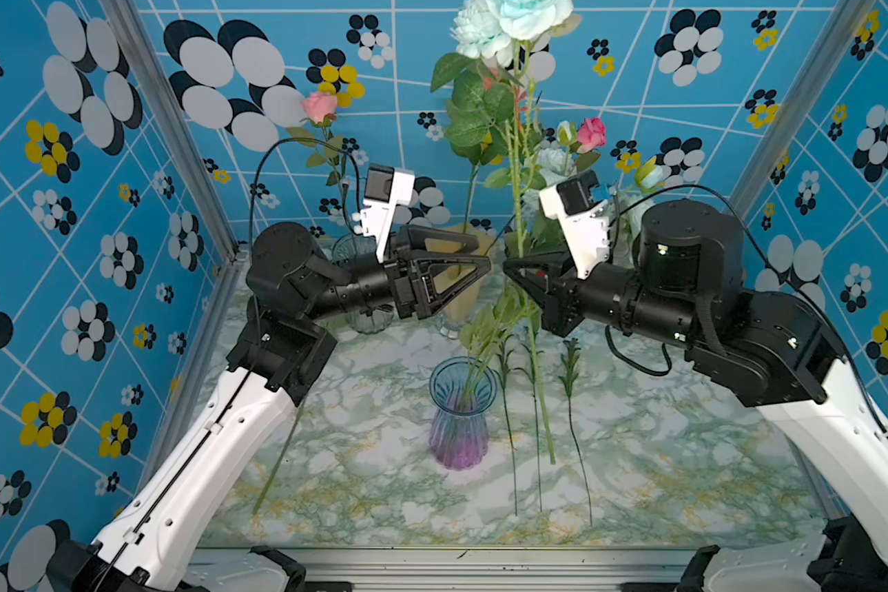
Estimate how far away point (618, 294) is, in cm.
45.6
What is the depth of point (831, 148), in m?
0.894
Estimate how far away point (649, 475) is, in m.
0.886
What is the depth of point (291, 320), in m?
0.509
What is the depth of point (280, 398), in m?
0.473
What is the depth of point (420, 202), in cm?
118.4
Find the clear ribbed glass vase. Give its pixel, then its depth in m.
(359, 248), 0.971 m
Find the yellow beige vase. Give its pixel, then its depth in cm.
(463, 309), 96.0 cm
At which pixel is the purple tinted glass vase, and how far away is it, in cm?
(462, 389), 77.9 cm
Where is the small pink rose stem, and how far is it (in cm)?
(592, 133), 78.8 cm
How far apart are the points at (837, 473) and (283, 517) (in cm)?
75.9
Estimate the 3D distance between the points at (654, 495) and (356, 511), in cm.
50.6
